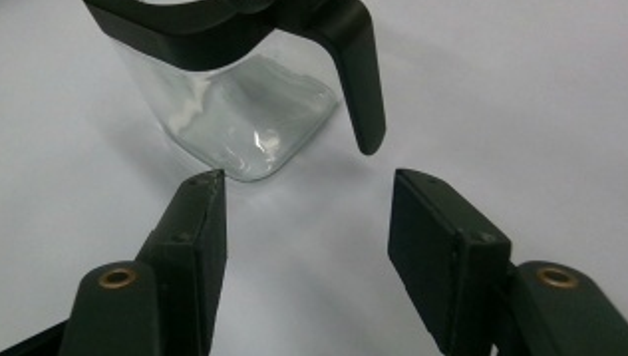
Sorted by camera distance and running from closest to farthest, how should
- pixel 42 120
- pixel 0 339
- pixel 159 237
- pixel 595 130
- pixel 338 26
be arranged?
pixel 159 237 → pixel 338 26 → pixel 0 339 → pixel 595 130 → pixel 42 120

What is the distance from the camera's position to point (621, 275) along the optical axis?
14.7cm

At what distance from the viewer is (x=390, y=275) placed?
0.511ft

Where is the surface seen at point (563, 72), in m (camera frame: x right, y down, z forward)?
(0.107, -0.046, 0.197)

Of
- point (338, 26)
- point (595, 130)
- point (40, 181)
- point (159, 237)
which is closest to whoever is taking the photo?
point (159, 237)

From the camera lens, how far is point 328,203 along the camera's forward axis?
176mm

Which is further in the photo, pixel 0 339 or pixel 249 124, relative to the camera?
pixel 249 124

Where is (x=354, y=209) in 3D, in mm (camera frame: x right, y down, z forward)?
(16, 13, 173)

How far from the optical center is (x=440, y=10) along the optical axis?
23.4 centimetres

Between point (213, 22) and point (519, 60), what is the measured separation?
149mm

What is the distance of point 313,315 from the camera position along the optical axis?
150 millimetres

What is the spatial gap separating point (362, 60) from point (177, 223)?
0.085 meters

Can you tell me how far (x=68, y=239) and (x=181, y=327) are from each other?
0.451ft

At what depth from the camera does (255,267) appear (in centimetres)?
16.3

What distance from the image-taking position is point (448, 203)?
0.088 m

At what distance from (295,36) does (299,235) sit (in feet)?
0.401

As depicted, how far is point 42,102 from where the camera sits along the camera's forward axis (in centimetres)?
23.8

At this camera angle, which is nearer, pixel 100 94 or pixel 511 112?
pixel 511 112

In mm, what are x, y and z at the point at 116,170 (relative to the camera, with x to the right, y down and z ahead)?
(-96, -4, 201)

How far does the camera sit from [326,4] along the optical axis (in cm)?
12.9

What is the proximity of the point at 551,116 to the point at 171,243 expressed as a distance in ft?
0.555

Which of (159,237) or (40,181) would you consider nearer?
(159,237)

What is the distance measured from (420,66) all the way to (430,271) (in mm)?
148
